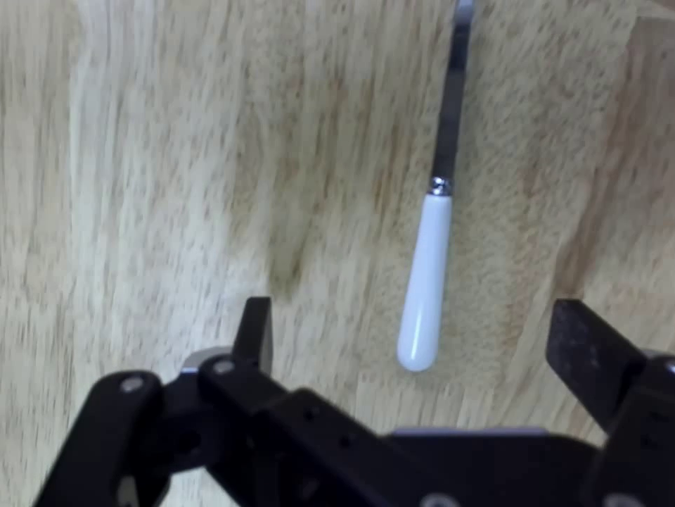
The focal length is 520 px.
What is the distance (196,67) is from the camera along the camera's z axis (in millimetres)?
146

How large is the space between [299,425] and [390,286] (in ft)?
0.295

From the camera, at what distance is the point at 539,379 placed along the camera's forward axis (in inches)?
7.39

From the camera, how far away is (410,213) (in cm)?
16.3

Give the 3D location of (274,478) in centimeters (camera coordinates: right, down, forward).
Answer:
(-1.2, 4.3, 9.7)

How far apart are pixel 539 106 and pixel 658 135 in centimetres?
3.7

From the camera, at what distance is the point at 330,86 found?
0.148 metres

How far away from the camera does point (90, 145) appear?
154 mm

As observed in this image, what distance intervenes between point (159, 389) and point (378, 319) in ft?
0.289

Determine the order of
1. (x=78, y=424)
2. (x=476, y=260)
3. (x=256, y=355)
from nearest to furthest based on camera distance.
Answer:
(x=78, y=424) < (x=256, y=355) < (x=476, y=260)

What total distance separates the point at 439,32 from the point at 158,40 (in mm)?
78

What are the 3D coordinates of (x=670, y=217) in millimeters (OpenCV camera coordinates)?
(103, -11, 165)

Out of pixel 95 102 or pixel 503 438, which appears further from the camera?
pixel 95 102

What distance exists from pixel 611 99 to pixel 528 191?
0.033 metres

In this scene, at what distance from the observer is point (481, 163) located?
157 mm

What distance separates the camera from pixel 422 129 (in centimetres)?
15.3

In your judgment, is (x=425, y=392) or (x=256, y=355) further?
(x=425, y=392)

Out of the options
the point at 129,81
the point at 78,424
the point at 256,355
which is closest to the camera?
the point at 78,424

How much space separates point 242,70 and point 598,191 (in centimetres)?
11.3

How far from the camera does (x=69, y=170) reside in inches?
6.17

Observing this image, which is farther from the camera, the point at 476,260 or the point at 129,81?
the point at 476,260

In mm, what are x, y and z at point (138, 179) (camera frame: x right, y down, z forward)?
(-62, -23, 158)

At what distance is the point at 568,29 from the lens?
14.3 centimetres
